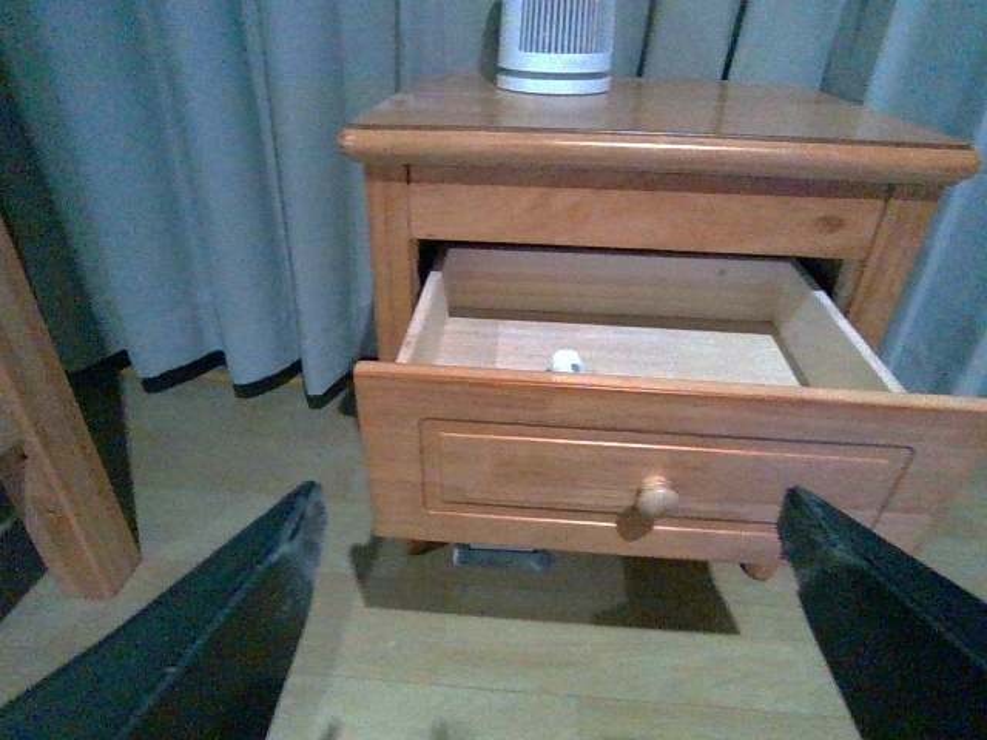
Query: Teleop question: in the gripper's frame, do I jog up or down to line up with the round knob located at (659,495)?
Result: down
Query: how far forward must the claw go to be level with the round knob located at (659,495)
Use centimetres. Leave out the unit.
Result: 21.6
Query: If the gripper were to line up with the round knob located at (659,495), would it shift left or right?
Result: right
